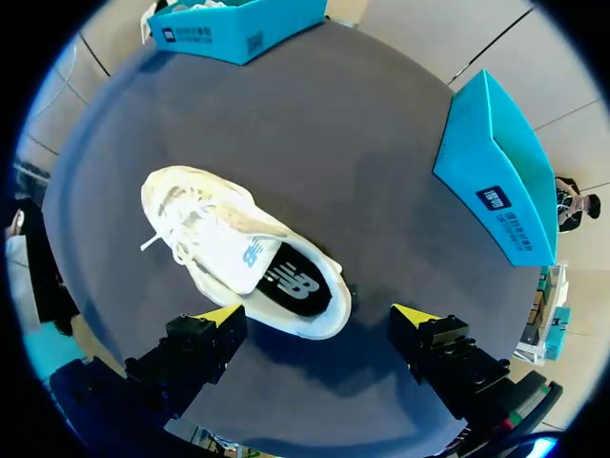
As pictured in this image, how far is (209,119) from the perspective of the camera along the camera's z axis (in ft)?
0.82

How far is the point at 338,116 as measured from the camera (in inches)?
11.06

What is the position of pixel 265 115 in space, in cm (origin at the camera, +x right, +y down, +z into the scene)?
(-8.2, -18.3, 26.3)

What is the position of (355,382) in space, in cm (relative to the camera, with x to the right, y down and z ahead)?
(5.8, 23.3, 25.2)

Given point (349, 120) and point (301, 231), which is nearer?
point (301, 231)

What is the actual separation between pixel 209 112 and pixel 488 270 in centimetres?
61.5

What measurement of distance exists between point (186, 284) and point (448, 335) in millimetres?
289

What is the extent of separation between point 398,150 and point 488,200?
18.7 centimetres

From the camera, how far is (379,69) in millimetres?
309

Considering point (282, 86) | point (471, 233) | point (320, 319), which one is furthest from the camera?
point (471, 233)

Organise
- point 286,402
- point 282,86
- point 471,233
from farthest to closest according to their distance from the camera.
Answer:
point 471,233 → point 282,86 → point 286,402

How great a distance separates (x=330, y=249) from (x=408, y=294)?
0.14 m

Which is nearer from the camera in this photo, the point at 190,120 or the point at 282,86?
the point at 190,120

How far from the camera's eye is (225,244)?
0.511 feet

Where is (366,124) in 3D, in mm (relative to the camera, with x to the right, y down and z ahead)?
(78, -180, 287)

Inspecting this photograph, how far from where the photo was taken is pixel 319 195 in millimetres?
266

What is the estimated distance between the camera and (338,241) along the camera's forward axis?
26.4 centimetres

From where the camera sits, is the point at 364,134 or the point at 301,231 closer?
the point at 301,231

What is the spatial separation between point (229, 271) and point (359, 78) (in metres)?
0.39

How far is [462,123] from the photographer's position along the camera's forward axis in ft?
0.81

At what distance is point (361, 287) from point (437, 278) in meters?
0.14

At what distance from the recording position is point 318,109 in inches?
10.90

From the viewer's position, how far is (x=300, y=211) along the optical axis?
0.853 feet
